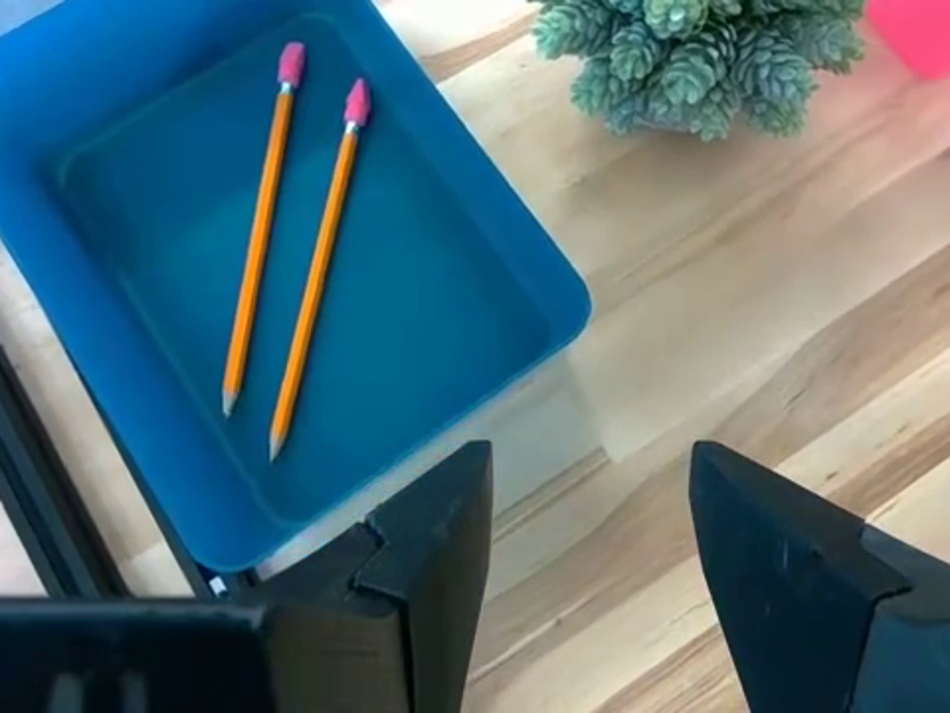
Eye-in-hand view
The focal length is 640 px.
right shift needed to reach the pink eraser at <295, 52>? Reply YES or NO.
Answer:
NO
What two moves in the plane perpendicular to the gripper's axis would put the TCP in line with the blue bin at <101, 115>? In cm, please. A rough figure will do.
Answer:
The in-plane displacement from the gripper axis to the blue bin at <101, 115> amounts to 24 cm to the left and 6 cm up.
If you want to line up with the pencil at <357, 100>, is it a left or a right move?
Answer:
Relative to the end effector, the pencil at <357, 100> falls on the left.
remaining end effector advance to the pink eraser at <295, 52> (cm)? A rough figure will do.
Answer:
Depth-wise, along the approach, the pink eraser at <295, 52> lies in front of the fingers by 28 cm.
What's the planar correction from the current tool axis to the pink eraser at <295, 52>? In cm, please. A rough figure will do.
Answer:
The sideways and vertical offset from the gripper's axis to the pink eraser at <295, 52> is 14 cm to the left and 9 cm up.
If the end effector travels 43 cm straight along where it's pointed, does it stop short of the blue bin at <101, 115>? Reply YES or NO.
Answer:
NO
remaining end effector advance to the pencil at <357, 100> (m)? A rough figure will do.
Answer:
Depth-wise, along the approach, the pencil at <357, 100> lies in front of the fingers by 0.26 m.
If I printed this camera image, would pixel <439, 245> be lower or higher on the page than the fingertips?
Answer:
In the camera image, pixel <439, 245> appears higher than the fingertips.
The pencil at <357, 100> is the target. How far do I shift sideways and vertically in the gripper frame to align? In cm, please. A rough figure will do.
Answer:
In the tool frame, pointing the fingers straight at the pencil at <357, 100> calls for a shift of 11 cm to the left and 7 cm up.
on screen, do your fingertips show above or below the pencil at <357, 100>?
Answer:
In the camera image, the fingertips are below the pencil at <357, 100>.
